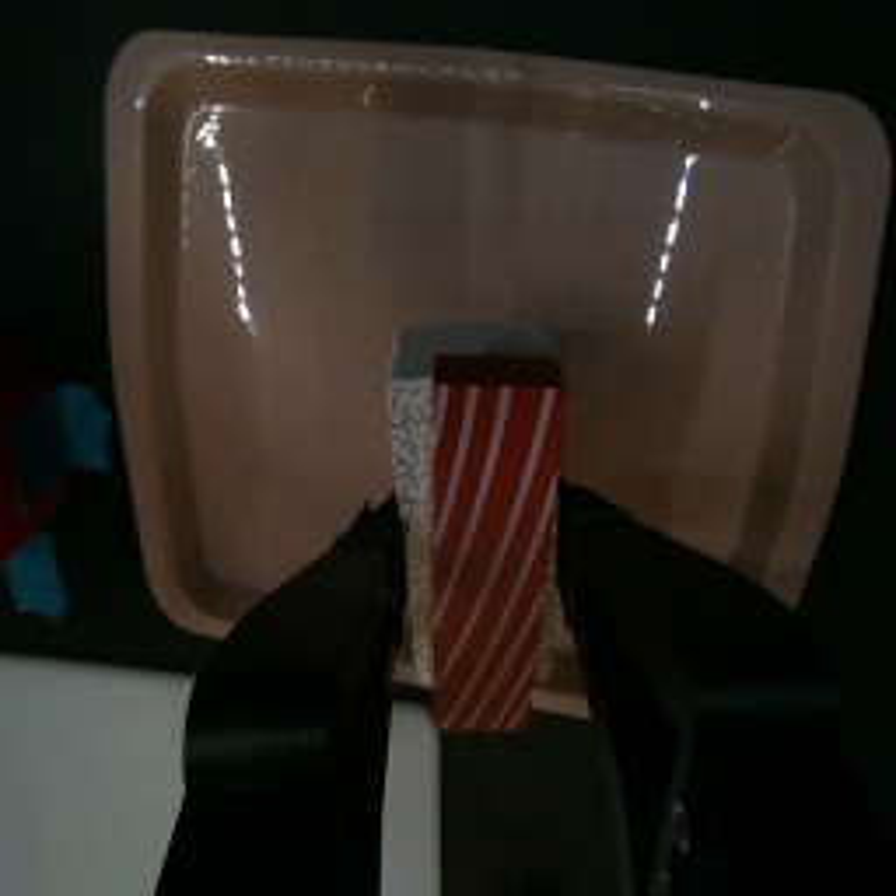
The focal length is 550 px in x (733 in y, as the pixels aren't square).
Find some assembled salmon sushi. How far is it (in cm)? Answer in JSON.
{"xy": [495, 526], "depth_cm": 12.0}
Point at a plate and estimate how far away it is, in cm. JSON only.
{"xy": [246, 316], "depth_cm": 17.9}
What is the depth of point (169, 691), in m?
0.220
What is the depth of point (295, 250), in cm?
17.1
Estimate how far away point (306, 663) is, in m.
0.075
